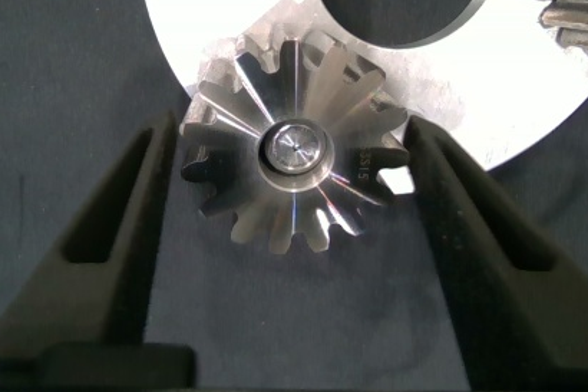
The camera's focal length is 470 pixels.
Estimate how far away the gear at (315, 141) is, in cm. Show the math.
Physical size ≈ 4.8 cm
Endpoints: (196, 146), (398, 139)
Apparent size = sqrt((398 - 196)^2 + (146 - 139)^2) = 202 px
Distance = focal length * physical size / apparent size = 470 * 4.8 / 202 = 11.2 cm
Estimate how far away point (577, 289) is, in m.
0.074
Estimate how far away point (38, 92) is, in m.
0.138
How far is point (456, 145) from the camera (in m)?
0.106
